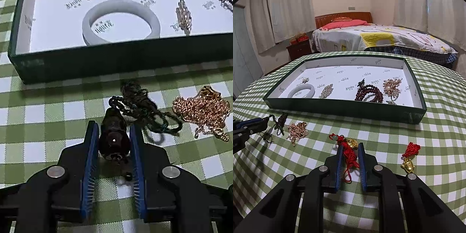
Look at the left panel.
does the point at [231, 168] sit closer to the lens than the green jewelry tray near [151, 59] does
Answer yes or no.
Yes.
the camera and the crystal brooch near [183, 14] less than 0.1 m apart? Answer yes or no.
No.
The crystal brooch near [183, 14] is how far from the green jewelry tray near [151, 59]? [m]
0.073 m.
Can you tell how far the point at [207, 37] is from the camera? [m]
0.148 m.
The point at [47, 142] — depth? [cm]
14.7 cm.
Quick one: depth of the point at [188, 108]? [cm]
15.7 cm.
